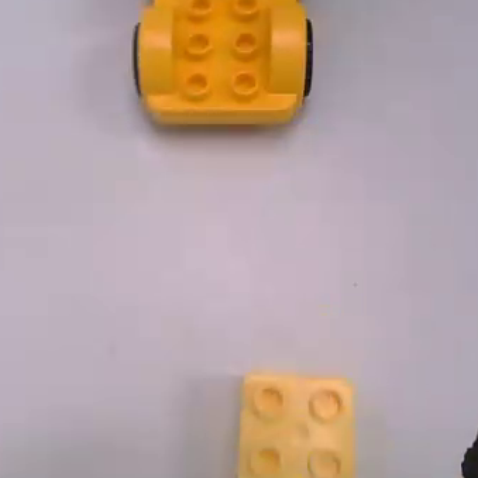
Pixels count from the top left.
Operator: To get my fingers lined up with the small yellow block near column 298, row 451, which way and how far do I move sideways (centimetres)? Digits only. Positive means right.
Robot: 2.8
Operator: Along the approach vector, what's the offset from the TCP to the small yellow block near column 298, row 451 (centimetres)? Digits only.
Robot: 4.4
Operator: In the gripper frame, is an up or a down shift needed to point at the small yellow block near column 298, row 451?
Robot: down
